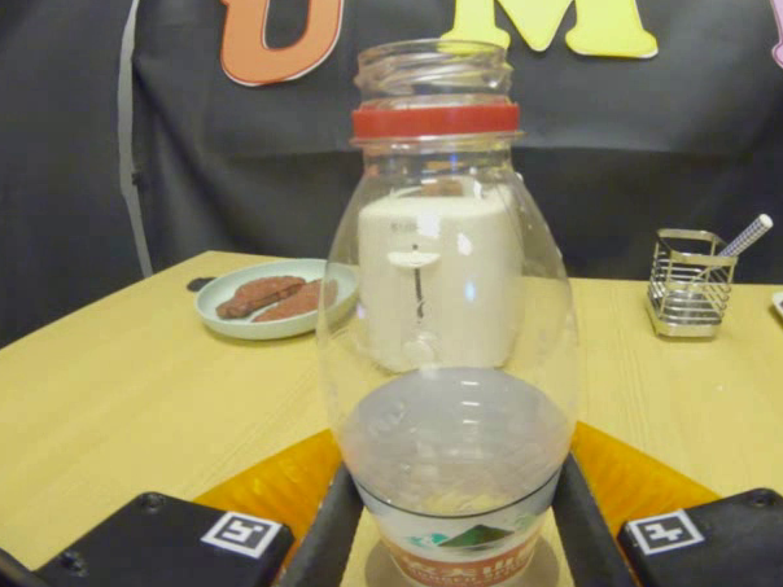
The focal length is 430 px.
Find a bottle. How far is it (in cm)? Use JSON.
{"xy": [450, 358], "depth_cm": 8.2}
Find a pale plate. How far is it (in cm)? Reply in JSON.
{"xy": [237, 328], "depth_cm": 38.5}
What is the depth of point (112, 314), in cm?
44.3
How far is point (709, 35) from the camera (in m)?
0.482
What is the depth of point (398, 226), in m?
0.082
